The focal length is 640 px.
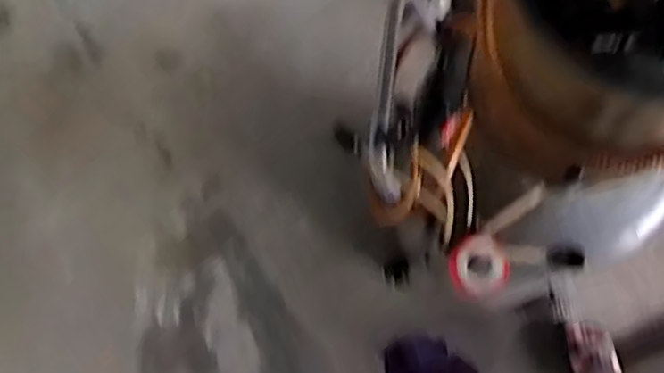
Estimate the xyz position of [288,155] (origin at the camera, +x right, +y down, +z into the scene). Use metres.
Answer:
(-0.125, -0.089, 1.858)

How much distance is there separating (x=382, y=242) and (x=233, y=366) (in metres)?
0.471

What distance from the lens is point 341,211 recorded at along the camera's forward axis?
5.732 feet

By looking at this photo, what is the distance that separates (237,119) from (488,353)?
930 millimetres

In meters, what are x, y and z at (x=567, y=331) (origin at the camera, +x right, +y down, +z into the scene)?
(0.530, 0.327, 1.445)

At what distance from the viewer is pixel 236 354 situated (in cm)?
154.2

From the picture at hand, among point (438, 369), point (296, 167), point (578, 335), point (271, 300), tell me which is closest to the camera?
point (438, 369)

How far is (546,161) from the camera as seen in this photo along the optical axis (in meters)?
0.632

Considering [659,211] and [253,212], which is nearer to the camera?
[659,211]

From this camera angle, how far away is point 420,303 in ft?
4.704

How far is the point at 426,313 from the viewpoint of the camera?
142.9cm

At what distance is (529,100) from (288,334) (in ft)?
3.584

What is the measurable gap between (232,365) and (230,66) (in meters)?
0.848

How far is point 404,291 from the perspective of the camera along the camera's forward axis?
1466 mm

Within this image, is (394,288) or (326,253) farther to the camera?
(326,253)

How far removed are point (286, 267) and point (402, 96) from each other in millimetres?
821

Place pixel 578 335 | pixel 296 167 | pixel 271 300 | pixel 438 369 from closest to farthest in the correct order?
1. pixel 438 369
2. pixel 578 335
3. pixel 271 300
4. pixel 296 167

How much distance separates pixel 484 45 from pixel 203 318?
3.755ft

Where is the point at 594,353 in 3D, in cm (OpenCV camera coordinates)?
(58.8, 37.4, 143.3)

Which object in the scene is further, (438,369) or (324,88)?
(324,88)

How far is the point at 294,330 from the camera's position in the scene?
5.147ft

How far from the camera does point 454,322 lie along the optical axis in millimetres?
1392

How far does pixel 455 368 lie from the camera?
75.6 cm
